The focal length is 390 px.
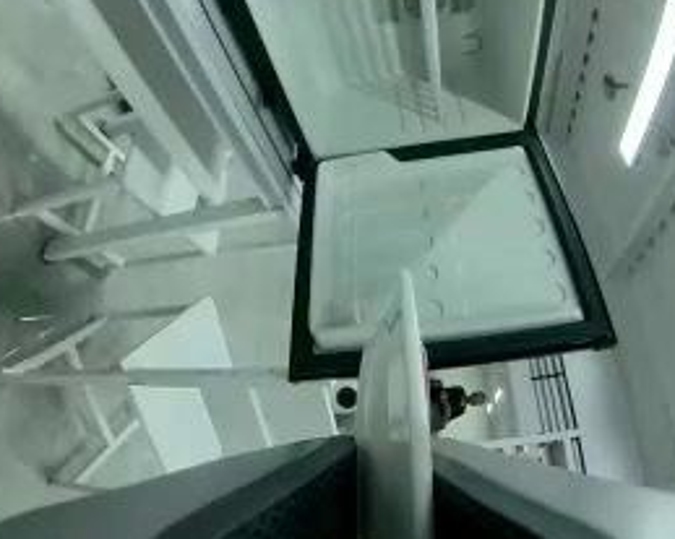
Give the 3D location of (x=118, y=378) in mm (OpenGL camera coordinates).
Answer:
(-420, -213, -709)

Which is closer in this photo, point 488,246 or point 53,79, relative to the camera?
point 488,246

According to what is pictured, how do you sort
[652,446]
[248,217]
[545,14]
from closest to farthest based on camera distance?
[545,14], [248,217], [652,446]

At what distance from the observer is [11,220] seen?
905 millimetres

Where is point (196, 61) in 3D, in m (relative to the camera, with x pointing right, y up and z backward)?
(-0.201, 0.287, -0.496)

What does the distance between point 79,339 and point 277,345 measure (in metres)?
1.528

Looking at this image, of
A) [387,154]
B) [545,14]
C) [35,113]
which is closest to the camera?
[545,14]

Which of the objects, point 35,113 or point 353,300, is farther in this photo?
point 35,113

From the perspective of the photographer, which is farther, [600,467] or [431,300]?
[600,467]

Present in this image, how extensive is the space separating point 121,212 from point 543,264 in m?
1.282

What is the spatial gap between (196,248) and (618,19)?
361.7 centimetres

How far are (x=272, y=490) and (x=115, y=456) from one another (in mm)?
1403

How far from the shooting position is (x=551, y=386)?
3.484 m

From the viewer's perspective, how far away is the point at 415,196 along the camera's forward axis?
0.666 metres

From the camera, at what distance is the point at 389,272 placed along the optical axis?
0.609m

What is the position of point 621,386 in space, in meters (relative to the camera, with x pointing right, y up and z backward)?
(2.730, -1.200, -3.228)

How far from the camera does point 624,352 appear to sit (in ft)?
10.411

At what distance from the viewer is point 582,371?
341.2cm

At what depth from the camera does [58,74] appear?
103.0 centimetres

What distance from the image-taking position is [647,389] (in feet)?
9.303

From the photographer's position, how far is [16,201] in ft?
3.059

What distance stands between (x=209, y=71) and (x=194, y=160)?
30.8 centimetres

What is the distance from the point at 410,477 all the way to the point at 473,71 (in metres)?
0.876
